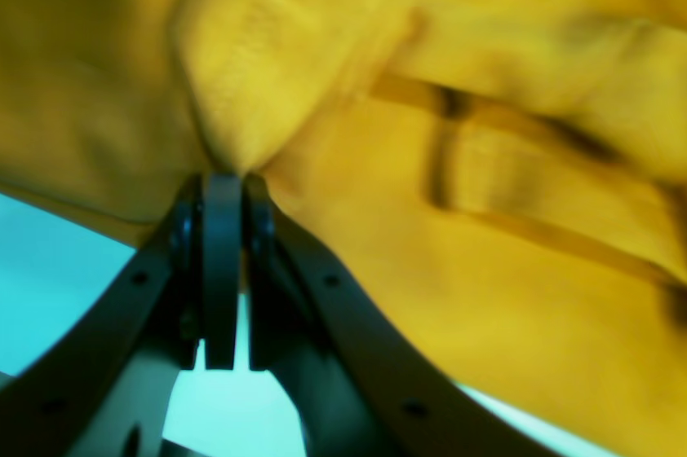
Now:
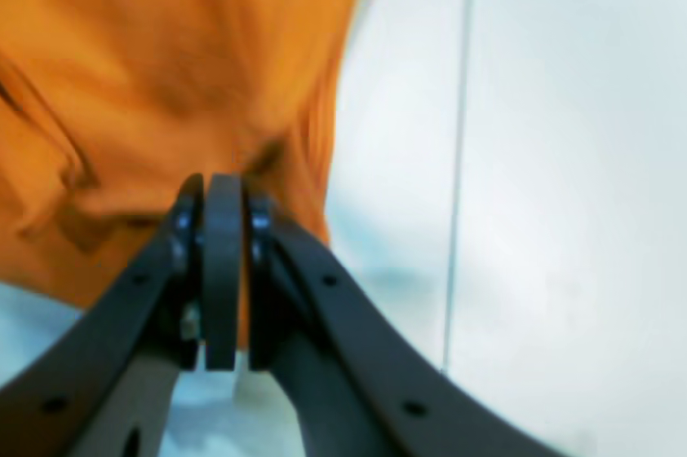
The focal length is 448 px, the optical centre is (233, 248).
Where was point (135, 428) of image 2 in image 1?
on the gripper
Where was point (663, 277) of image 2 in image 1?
out of view
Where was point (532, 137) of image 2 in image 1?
out of view
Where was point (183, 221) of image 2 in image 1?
on the gripper
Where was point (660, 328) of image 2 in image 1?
out of view
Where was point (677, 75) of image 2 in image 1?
out of view
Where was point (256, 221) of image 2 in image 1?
on the gripper
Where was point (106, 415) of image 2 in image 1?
on the gripper
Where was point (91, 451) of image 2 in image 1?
on the gripper
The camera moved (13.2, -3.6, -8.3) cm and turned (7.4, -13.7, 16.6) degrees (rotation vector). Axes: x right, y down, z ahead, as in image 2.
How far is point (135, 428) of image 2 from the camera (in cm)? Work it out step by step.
Match in image 1: it moves with the camera, so can't triangulate
Estimated depth ≈ 7.3 cm
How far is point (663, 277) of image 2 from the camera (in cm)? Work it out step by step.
Match in image 1: out of view, so can't triangulate
Estimated depth ≈ 14.1 cm
